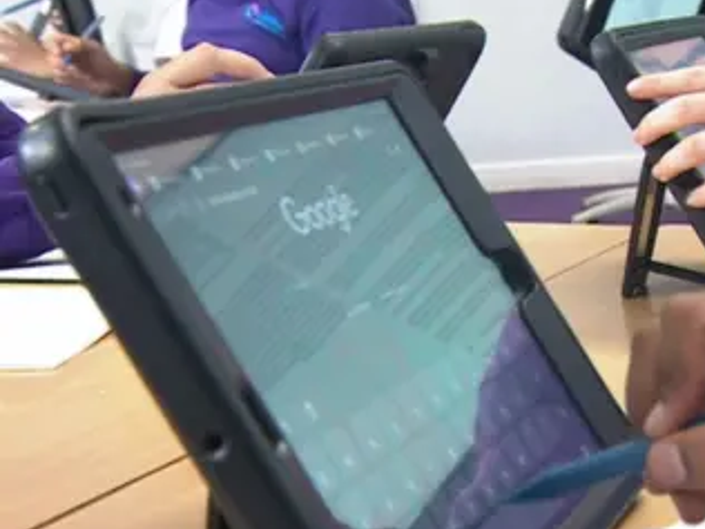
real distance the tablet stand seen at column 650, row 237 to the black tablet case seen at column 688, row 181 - 0.6 ft.
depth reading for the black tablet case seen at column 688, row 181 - 5.0 ft.
